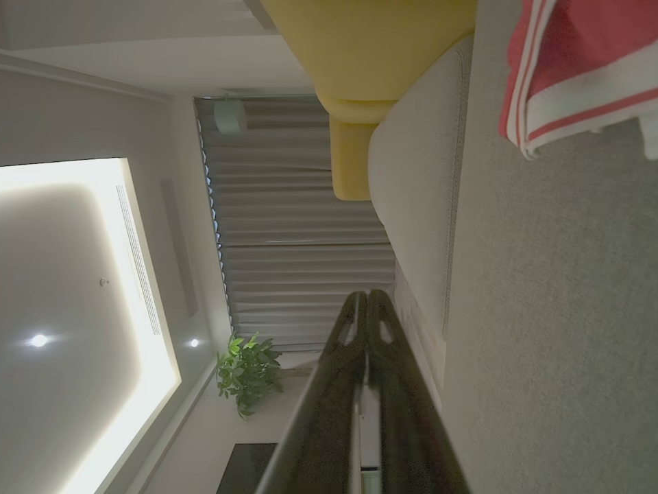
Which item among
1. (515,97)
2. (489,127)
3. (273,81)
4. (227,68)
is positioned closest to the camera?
(515,97)

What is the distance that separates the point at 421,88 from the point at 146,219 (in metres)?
3.134

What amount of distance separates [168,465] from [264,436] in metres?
0.810

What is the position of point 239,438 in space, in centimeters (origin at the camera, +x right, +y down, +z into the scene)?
(-82.4, 175.7, 306.3)

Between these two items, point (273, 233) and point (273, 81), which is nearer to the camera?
point (273, 81)

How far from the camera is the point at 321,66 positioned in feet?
2.981

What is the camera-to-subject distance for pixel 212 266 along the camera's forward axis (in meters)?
4.058

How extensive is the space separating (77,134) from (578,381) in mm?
3140

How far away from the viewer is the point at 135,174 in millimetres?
3148

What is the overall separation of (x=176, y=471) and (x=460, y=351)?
333.9cm

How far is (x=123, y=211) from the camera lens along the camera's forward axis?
2.954m

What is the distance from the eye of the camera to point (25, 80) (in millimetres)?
2170

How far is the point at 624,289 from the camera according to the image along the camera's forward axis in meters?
0.135

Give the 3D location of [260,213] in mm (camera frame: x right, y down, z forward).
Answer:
(-757, -363, 3913)

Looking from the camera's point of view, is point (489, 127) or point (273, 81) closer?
point (489, 127)

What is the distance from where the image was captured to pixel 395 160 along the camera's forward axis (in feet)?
3.389

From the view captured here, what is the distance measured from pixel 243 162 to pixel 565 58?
387.0cm

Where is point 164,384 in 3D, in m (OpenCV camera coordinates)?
(-1.623, 1.360, 3.398)

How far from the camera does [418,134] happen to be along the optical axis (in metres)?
0.700

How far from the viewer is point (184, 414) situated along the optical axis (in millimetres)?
3380

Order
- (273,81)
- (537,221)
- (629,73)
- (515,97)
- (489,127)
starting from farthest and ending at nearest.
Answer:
(273,81) → (489,127) → (537,221) → (515,97) → (629,73)

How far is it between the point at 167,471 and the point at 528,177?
3549 millimetres

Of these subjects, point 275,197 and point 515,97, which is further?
point 275,197
